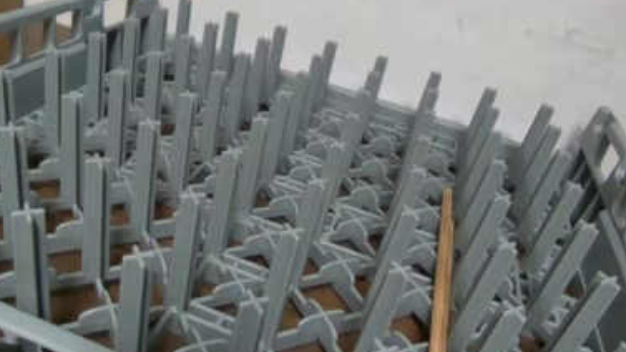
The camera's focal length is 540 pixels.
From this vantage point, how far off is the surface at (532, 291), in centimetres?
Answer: approximately 41 centimetres
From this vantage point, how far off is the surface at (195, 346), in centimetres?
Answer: approximately 28 centimetres
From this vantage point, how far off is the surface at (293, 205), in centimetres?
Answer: approximately 41 centimetres
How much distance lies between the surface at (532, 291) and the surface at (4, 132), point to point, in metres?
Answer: approximately 0.37 metres
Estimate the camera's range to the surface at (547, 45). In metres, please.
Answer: approximately 0.55 metres
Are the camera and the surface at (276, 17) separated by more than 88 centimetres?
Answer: nope
